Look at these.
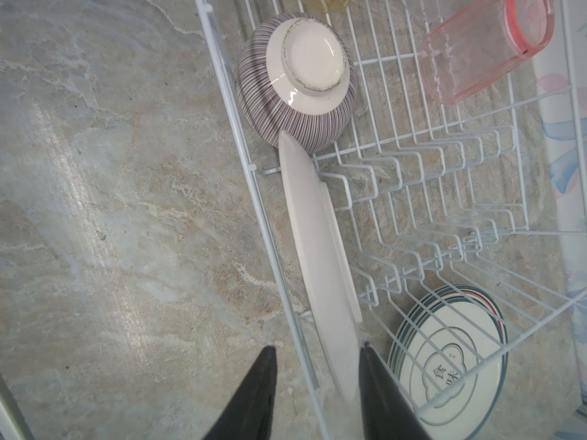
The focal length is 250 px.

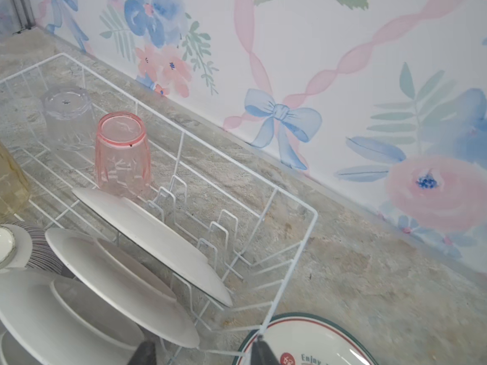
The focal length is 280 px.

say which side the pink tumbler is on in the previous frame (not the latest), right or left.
right
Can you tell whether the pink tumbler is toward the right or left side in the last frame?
left
